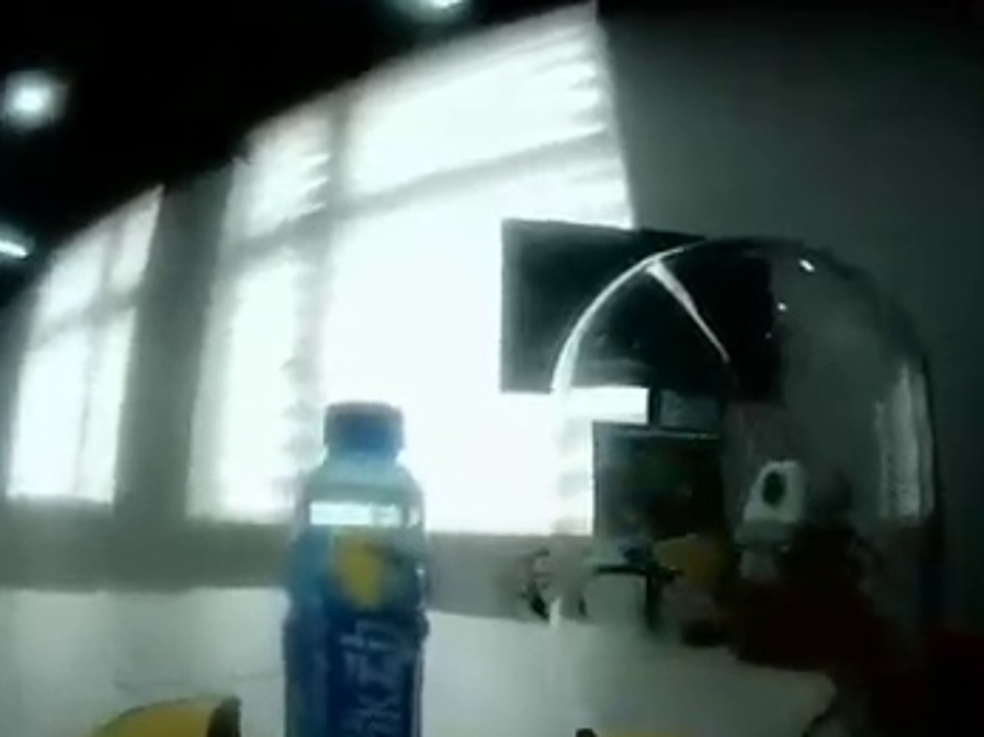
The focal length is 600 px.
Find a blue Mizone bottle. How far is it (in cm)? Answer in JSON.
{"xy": [353, 633], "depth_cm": 25.3}
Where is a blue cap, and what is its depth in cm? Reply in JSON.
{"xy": [367, 429], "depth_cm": 28.4}
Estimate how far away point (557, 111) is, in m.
1.76
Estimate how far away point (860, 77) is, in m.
1.15
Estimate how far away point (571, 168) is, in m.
1.71
